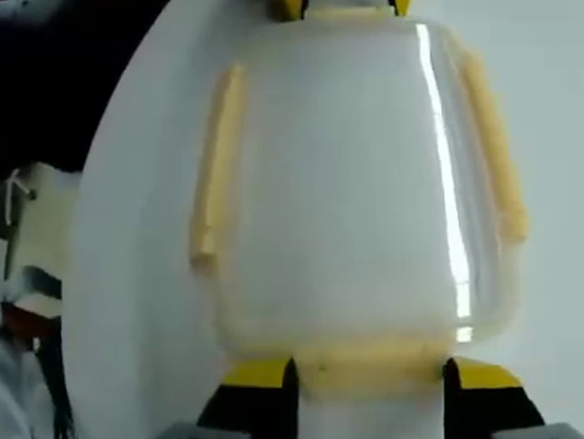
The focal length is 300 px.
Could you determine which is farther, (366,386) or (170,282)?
(170,282)

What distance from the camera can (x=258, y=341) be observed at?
0.426 feet

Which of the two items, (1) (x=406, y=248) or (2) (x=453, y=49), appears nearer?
(1) (x=406, y=248)

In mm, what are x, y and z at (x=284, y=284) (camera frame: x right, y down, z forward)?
(-4, 29, 134)

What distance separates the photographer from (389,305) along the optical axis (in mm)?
121

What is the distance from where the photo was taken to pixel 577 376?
0.085 metres

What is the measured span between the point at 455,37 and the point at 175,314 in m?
0.247

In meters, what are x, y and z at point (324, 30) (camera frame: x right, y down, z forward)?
(0.015, -0.132, 0.180)

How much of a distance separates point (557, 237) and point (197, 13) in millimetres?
331

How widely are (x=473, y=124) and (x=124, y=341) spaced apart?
0.762ft

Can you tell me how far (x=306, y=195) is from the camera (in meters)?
0.144

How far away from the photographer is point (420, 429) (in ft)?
0.335

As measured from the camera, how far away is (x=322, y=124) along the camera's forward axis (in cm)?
15.5

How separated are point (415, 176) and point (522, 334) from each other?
0.314 ft

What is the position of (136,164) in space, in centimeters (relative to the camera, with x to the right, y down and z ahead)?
(-10.6, -3.6, 17.9)

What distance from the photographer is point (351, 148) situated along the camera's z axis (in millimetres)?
147

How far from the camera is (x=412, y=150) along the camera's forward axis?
0.140m

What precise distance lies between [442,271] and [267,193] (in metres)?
0.092

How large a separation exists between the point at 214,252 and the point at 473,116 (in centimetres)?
15.4

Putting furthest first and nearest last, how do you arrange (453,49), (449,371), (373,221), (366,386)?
(453,49) > (373,221) > (366,386) > (449,371)

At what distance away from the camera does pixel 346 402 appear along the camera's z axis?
0.372 feet

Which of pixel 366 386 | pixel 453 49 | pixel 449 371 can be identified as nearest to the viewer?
pixel 449 371

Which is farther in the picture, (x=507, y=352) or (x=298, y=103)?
(x=298, y=103)
